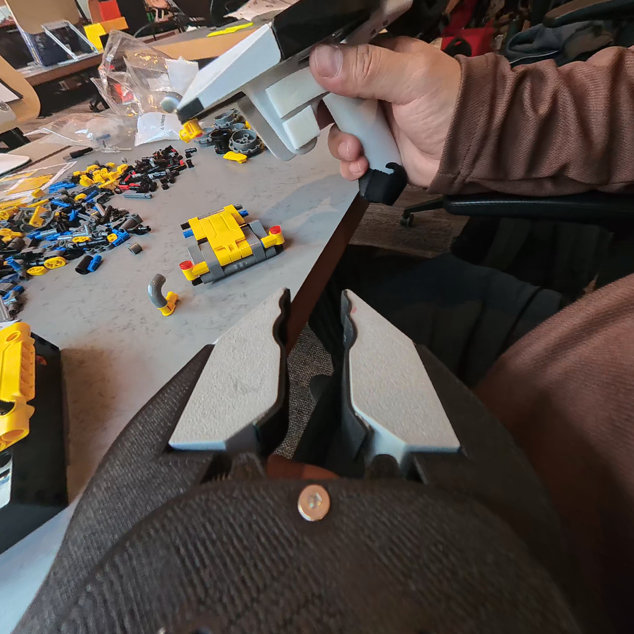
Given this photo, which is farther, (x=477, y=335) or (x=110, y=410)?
(x=477, y=335)

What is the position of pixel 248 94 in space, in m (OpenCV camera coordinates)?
(-0.039, -0.128, 0.153)

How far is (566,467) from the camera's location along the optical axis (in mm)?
99

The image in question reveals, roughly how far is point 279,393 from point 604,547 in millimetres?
105

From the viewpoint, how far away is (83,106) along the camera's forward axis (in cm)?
158.1

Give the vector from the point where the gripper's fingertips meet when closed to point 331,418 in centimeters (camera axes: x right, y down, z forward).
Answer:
(0.9, 7.7, 0.9)

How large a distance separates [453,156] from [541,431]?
180 mm

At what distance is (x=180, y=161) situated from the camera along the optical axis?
0.349m

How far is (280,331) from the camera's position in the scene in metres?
0.105

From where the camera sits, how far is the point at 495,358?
0.213 m

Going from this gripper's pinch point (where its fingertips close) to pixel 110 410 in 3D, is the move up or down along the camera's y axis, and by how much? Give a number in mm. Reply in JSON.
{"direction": "down", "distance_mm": 64}

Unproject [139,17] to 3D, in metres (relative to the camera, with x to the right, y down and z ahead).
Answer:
(-2.065, -3.477, 3.090)

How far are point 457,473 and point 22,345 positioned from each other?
19.5cm

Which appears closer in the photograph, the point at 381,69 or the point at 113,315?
the point at 381,69

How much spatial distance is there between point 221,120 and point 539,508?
0.483 meters

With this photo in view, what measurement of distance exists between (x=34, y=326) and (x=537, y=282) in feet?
2.813

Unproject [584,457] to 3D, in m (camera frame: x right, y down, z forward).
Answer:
(0.096, 0.051, 0.096)

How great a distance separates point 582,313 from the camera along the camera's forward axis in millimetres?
123

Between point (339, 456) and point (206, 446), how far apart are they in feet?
0.342

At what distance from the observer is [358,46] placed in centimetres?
15.0

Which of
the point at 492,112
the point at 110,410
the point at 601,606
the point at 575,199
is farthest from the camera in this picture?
the point at 575,199

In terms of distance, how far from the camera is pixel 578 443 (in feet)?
0.329

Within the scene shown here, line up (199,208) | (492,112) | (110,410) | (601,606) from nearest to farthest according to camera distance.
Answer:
(601,606) < (110,410) < (492,112) < (199,208)

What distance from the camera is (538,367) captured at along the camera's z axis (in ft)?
0.416

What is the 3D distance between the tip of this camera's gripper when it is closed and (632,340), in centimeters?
13.3

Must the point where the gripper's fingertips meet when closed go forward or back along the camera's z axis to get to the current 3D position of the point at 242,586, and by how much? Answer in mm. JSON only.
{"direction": "back", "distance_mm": 112}

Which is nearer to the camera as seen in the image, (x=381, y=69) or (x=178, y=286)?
(x=381, y=69)
